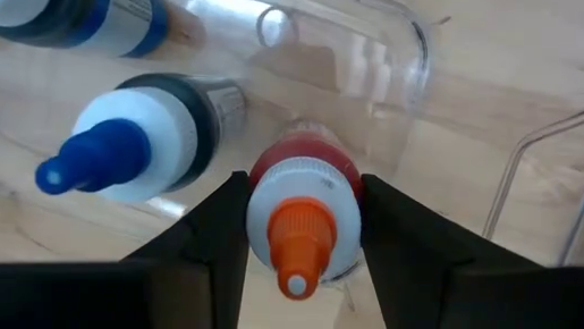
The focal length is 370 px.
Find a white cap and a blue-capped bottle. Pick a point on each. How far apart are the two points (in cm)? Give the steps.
White cap: at (145, 106), depth ≈ 8.3 cm
Blue-capped bottle: at (152, 128), depth ≈ 8.2 cm
Gap across the image ≈ 0.5 cm
Depth gap = 8.3 - 8.2 = 0.1 cm
Distance = √(gap across the image² + depth gap²) = √(0.5² + 0.1²) = 0.5 cm
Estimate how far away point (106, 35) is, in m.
0.126
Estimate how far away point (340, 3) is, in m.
0.171
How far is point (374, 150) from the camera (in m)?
0.179
